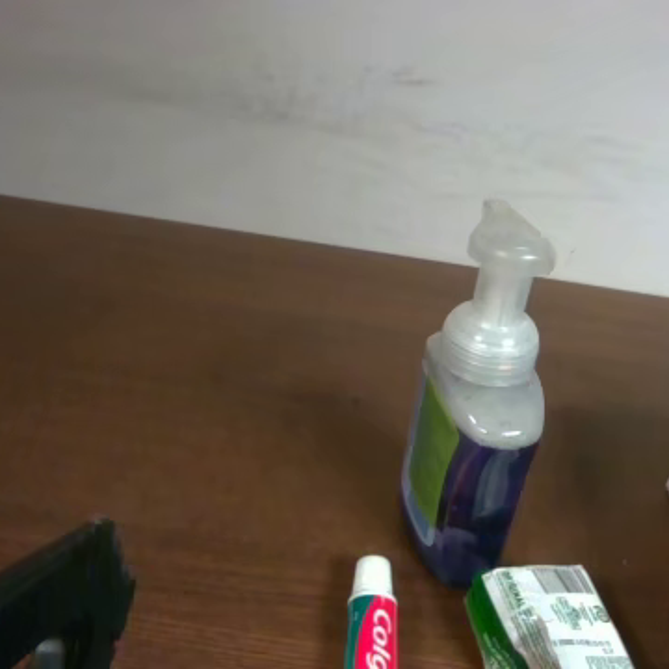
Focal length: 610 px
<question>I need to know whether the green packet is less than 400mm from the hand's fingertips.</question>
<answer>Yes.</answer>
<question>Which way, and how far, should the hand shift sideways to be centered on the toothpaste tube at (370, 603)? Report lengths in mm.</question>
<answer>Left: 22mm.</answer>
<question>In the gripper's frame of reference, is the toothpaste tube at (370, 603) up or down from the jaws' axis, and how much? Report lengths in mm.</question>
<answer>Down: 137mm.</answer>
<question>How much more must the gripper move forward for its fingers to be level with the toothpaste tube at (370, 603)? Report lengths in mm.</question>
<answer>Approx. 105mm.</answer>
